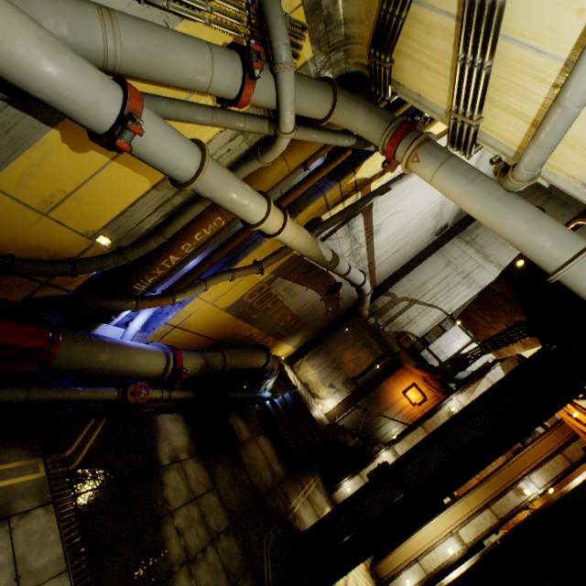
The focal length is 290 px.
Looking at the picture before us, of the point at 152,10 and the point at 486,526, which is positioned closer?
the point at 152,10

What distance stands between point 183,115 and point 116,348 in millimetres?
4084

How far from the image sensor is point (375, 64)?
14.4 feet

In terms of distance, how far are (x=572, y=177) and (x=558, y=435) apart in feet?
35.2

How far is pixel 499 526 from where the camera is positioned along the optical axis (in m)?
9.62

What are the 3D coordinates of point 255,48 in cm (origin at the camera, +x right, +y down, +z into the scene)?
(-43, -273, 328)

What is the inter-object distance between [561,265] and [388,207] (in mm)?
6771

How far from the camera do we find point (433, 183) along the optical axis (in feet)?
14.3

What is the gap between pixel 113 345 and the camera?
531 centimetres

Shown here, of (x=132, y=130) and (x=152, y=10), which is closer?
(x=132, y=130)

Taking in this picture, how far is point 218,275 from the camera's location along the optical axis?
6652 mm

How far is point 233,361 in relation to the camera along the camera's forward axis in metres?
8.61

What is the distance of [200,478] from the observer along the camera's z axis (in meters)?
6.09

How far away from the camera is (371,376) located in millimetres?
14539

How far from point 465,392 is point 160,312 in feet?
36.0

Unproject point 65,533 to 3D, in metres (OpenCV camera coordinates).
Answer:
(-2.74, 2.89, 3.53)

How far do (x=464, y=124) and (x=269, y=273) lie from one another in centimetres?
574

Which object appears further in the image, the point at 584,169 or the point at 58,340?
the point at 58,340

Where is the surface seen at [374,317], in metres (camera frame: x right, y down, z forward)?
(4.31, 1.28, 15.41)

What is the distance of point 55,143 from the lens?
3496 mm

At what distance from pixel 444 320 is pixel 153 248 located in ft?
44.5

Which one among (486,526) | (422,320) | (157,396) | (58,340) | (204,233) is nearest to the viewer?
(58,340)

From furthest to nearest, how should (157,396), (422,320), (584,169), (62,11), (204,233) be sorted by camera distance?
1. (422,320)
2. (157,396)
3. (204,233)
4. (584,169)
5. (62,11)
